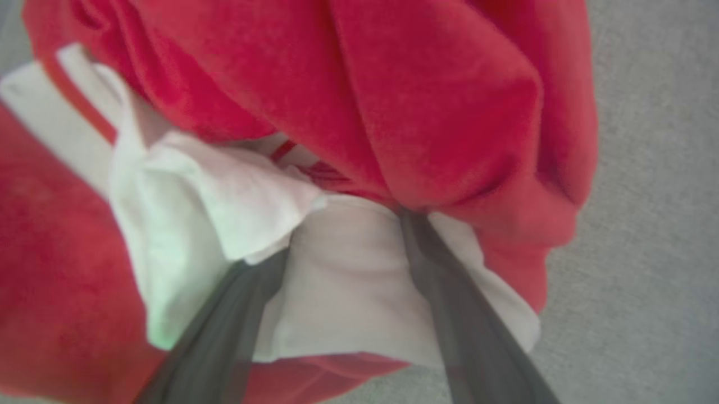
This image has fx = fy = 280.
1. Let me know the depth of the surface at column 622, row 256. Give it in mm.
Roughly 101 millimetres.
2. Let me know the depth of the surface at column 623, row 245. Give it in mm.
Roughly 100 millimetres.
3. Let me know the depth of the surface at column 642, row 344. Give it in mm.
Roughly 109 millimetres.
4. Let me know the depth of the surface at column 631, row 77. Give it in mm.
Roughly 91 millimetres.
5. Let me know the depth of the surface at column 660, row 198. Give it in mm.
Roughly 97 millimetres.
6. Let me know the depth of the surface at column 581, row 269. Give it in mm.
Roughly 102 millimetres.
